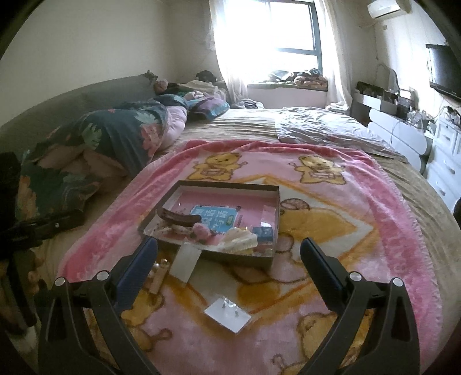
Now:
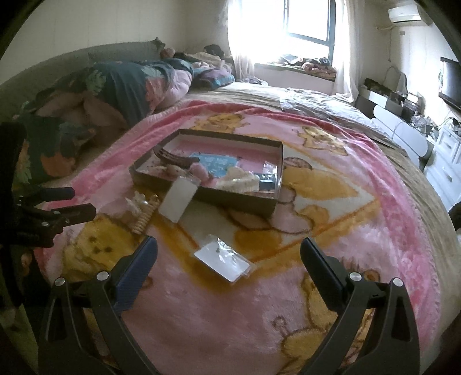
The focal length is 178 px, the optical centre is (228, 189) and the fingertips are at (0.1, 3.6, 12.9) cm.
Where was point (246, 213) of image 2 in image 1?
[247, 268]
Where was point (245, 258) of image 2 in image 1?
[247, 311]
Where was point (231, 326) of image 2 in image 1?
[236, 365]
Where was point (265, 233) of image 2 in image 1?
[265, 286]
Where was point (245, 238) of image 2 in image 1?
[247, 293]
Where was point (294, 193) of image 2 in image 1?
[292, 241]
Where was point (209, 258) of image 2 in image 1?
[217, 315]
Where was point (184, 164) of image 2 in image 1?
[188, 222]
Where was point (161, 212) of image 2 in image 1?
[172, 273]
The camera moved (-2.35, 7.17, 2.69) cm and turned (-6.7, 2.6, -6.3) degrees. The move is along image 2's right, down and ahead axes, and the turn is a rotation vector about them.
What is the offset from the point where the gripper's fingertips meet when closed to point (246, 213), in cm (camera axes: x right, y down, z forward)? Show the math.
Match in image 1: (247, 268)
Lens distortion: too large to triangulate
Depth by eye ≈ 29.4 cm
Right of the camera = (x − centre x) × depth ÷ focal length = (246 − 228) × 29.4 ÷ 178 = 3.0 cm
Down from the camera = (y − centre y) × depth ÷ focal length = (213 − 189) × 29.4 ÷ 178 = 4.0 cm
From the fingertips = (right, down, depth) − fingertips = (3.0, 4.0, 29.4) − (0.1, 3.6, 12.9) = (2.9, 0.4, 16.5) cm
Is that point where the fingertips would close? no
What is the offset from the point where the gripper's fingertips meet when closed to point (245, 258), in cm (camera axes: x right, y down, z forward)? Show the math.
Match in image 1: (247, 311)
Lens distortion: too large to triangulate
Depth by eye ≈ 21.4 cm
Right of the camera ≈ 2.2 cm
Down from the camera ≈ 8.8 cm
From the fingertips = (right, down, depth) − fingertips = (2.2, 8.8, 21.4) − (0.1, 3.6, 12.9) = (2.1, 5.2, 8.5) cm
Is that point where the fingertips would close? no
